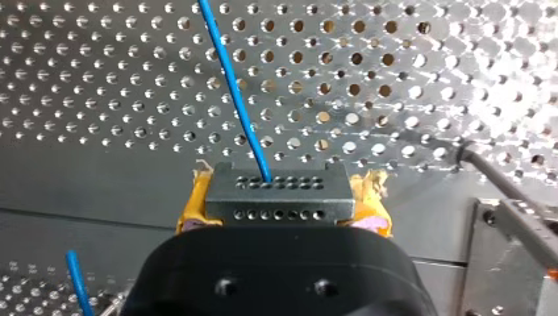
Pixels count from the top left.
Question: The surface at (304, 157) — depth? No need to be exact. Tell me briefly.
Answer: 293 mm, roughly.

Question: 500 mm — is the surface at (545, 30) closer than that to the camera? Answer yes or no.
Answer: yes

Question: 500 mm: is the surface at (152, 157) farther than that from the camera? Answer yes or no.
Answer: no

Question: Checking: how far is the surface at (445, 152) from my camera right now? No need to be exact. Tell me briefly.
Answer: Roughly 283 mm.

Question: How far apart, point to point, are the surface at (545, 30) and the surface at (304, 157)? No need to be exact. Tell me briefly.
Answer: Best guess: 174 mm.

